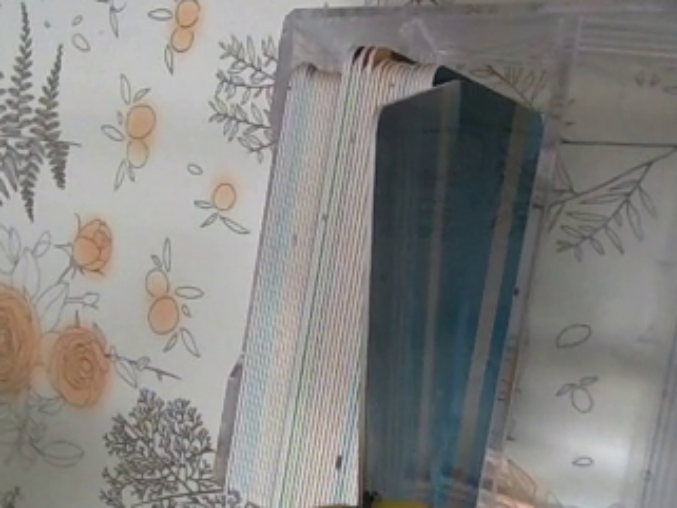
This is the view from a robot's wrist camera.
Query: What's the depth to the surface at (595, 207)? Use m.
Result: 0.181 m
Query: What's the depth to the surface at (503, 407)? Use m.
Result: 0.191 m
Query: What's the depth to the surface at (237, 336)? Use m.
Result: 0.236 m
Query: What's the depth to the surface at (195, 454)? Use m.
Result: 0.245 m
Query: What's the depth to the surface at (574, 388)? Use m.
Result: 0.183 m
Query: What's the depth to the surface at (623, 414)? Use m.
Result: 0.177 m
